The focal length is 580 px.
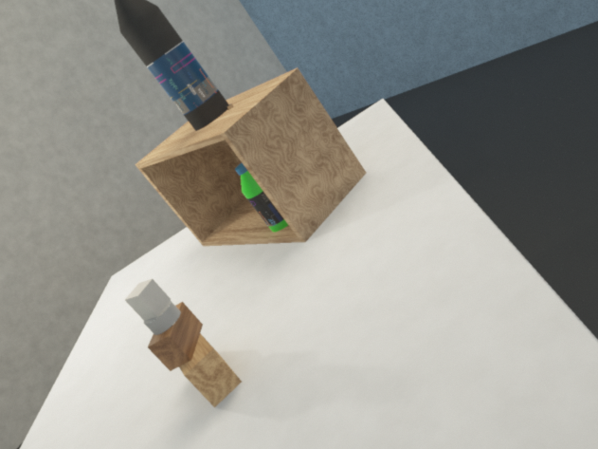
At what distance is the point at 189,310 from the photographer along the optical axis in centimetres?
86.0

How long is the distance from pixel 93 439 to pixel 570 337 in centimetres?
74.9

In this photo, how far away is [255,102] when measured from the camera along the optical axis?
1047 millimetres

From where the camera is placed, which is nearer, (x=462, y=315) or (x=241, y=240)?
(x=462, y=315)

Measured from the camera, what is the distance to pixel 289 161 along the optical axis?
1.055 meters

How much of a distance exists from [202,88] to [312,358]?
24.33 inches

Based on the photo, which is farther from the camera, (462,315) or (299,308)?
(299,308)

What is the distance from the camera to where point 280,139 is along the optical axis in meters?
1.046

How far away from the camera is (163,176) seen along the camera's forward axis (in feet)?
4.419

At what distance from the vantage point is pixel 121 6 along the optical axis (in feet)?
3.558

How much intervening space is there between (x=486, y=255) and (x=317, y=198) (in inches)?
17.16

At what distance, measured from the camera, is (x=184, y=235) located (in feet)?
5.189

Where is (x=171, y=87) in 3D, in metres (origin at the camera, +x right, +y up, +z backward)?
(-0.249, 0.266, -1.135)

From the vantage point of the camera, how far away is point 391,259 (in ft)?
2.743

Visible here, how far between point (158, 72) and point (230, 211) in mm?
425

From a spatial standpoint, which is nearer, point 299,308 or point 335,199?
point 299,308

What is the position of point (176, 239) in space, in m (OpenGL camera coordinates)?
(-0.332, -0.041, -1.596)
